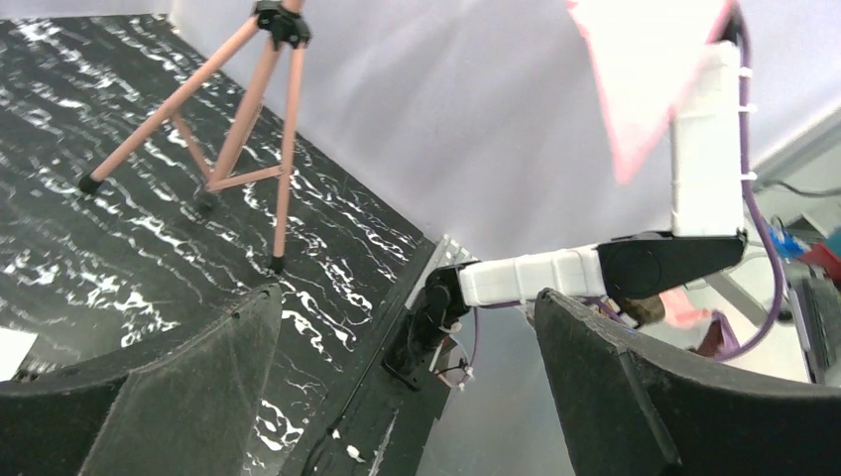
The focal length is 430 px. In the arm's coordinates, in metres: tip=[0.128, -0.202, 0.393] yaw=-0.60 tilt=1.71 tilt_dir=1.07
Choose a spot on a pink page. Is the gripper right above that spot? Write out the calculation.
Pink page: pixel (647, 35)
Where the gripper would land: below the picture
Gap right in the picture: about 0.178 m
Gap up in the picture: about 0.321 m
Picture right, in the arm's axes = (cos(yaw), sin(yaw)) = (cos(-0.60), sin(-0.60)) = (0.825, -0.565)
Picture up, in the arm's axes = (-sin(yaw), cos(yaw)) = (0.565, 0.825)
Move = gap right * picture right + gap up * picture up = 0.178 * (0.825, -0.565) + 0.321 * (0.565, 0.825) = (0.328, 0.164) m
Goal = tip + move = (0.128, -0.202) + (0.328, 0.164) = (0.456, -0.038) m
Length of the move = sqrt(0.328^2 + 0.164^2) = 0.367 m
Lined up (within 0.02 m)? 0.367 >= 0.02, so no
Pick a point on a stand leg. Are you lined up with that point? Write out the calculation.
Stand leg: pixel (296, 63)
Where the gripper would land: below the picture
Gap right in the picture: about -0.080 m
Gap up in the picture: about 0.380 m
Picture right, in the arm's axes = (cos(yaw), sin(yaw)) = (cos(-0.60), sin(-0.60)) = (0.825, -0.565)
Picture up, in the arm's axes = (-sin(yaw), cos(yaw)) = (0.565, 0.825)
Move = gap right * picture right + gap up * picture up = -0.080 * (0.825, -0.565) + 0.380 * (0.565, 0.825) = (0.149, 0.359) m
Goal = tip + move = (0.128, -0.202) + (0.149, 0.359) = (0.277, 0.157) m
Length of the move = sqrt(0.149^2 + 0.359^2) = 0.389 m
Lined up (within 0.02 m)? 0.389 >= 0.02, so no
